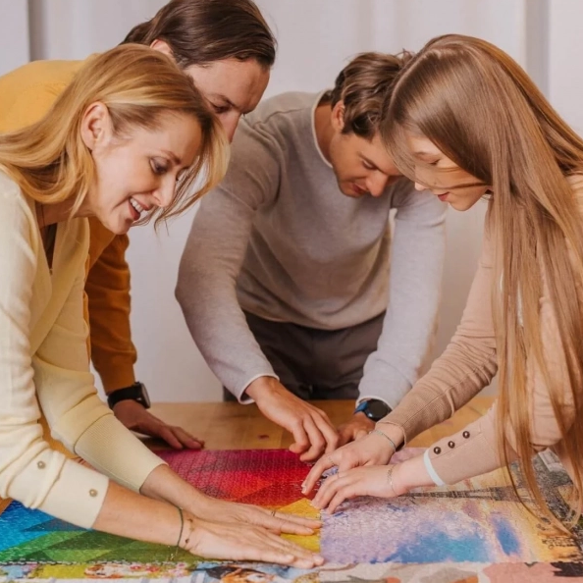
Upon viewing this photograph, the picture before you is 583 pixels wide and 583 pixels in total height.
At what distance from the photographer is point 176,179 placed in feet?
4.18

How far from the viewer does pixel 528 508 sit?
1313 mm

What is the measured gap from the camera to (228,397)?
228cm

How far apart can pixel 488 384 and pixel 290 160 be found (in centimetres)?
61

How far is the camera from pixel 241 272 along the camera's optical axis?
2.12m

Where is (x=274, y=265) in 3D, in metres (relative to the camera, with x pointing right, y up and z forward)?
(-0.04, 0.06, 2.06)

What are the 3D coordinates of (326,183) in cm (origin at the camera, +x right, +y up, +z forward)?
(7, 22, 189)

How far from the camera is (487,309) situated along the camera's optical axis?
1.56 meters

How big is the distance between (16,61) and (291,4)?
0.81 metres

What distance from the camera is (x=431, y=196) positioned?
1.84m

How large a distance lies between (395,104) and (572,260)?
35 centimetres

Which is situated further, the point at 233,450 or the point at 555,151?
the point at 233,450

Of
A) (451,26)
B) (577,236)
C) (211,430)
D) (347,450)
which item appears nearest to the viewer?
(577,236)

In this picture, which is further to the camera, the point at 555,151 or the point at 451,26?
the point at 451,26

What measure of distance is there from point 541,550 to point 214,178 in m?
0.69

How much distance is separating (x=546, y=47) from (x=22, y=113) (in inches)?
64.4

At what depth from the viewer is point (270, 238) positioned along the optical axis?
2.01 metres

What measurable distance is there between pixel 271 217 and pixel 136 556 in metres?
0.97

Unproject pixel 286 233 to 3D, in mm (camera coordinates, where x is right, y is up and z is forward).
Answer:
(-12, 125, 1966)

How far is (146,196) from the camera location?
4.16ft

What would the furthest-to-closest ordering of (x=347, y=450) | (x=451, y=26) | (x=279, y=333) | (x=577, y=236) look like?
(x=451, y=26) → (x=279, y=333) → (x=347, y=450) → (x=577, y=236)

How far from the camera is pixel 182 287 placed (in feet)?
5.67

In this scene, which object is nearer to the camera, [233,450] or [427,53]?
[427,53]
